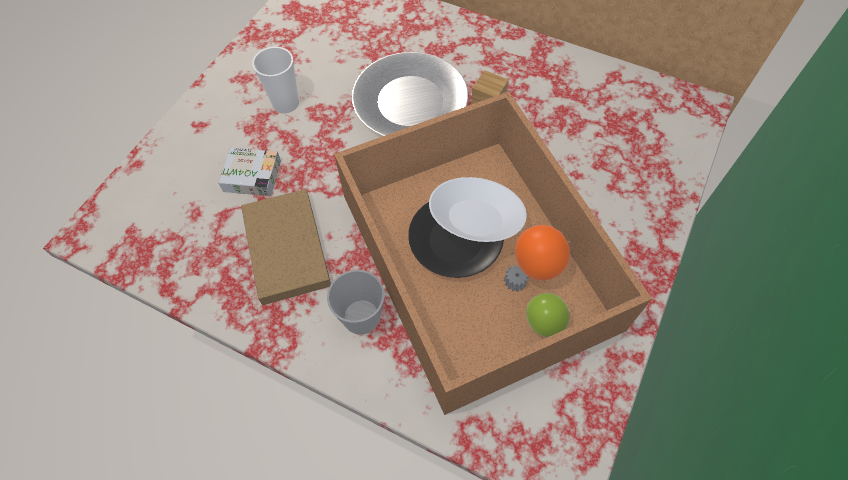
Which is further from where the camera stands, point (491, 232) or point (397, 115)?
point (397, 115)

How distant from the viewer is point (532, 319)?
860mm

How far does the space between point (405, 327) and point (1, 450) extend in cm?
134.7

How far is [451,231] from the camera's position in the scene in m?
0.891

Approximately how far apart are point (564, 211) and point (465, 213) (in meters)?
0.153

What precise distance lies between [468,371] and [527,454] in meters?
0.137

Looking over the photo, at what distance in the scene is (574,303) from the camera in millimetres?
919

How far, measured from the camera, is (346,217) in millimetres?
1003

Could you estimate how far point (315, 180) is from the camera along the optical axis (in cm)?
104.0

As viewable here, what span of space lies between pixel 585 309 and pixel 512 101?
0.346 m

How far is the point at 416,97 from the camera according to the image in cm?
112.3

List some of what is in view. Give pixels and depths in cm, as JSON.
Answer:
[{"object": "gear", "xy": [515, 278], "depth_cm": 91.5}]

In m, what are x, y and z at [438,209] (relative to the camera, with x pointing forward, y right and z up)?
(0.939, 0.023, 0.047)

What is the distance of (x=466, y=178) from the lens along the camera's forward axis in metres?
0.988

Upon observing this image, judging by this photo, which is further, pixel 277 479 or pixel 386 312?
pixel 277 479

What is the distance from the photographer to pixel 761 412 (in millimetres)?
608

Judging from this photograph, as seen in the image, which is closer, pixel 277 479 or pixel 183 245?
pixel 183 245

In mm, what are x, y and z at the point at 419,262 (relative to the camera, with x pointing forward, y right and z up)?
(957, -7, -36)
